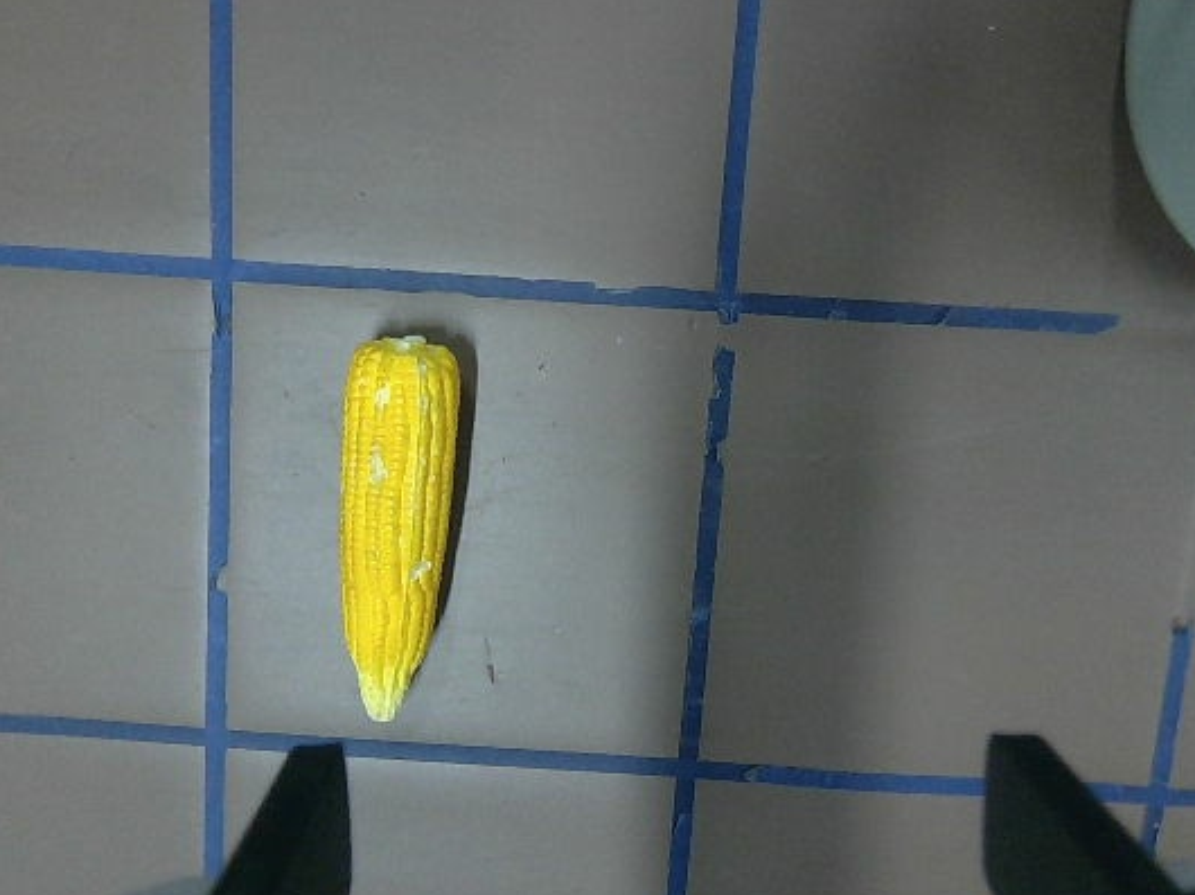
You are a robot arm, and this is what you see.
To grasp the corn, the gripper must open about 0.047 metres.
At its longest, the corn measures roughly 0.178 metres.
